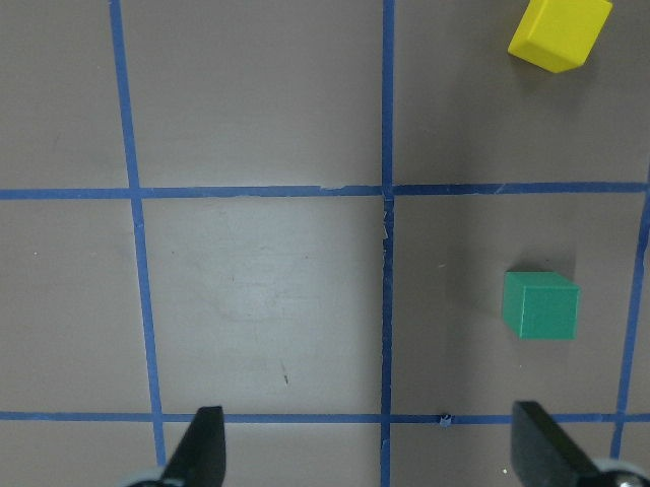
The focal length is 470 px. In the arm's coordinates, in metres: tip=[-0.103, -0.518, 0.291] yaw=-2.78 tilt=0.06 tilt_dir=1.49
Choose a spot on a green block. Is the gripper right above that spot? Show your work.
Green block: at (540, 299)
Going straight down, the gripper lands at: (350, 252)
Error right in the picture ≈ 0.163 m
Error up in the picture ≈ -0.036 m
Picture right, in the arm's axes = (cos(yaw), sin(yaw)) = (cos(-2.78), sin(-2.78)) = (-0.935, -0.354)
Picture up, in the arm's axes = (-sin(yaw), cos(yaw)) = (0.354, -0.935)
Move = error right · picture right + error up · picture up = 0.163 · (-0.935, -0.354) + (-0.036) · (0.354, -0.935) = (-0.165, -0.024) m
Goal = tip + move = (-0.103, -0.518) + (-0.165, -0.024) = (-0.268, -0.542) m
Distance to move = √((-0.165)² + (-0.024)²) = 0.167 m
Lined up (within 0.02 m)? 0.167 ≥ 0.02, so no
